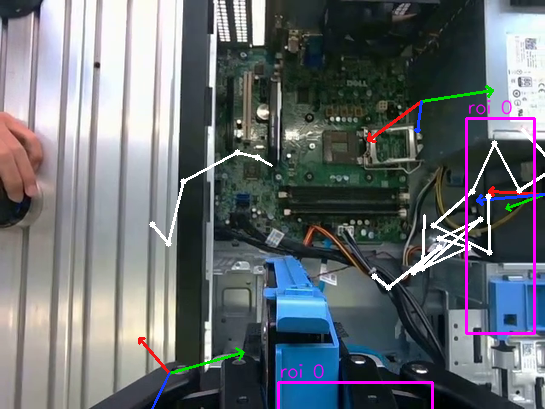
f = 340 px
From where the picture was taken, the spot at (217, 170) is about 416 mm away.
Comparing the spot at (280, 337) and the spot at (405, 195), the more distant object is the spot at (405, 195).
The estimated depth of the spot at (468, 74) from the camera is 313 mm.
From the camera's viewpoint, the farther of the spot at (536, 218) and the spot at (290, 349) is the spot at (536, 218).
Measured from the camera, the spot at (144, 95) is 439 mm away.
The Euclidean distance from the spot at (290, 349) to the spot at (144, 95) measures 420 mm.
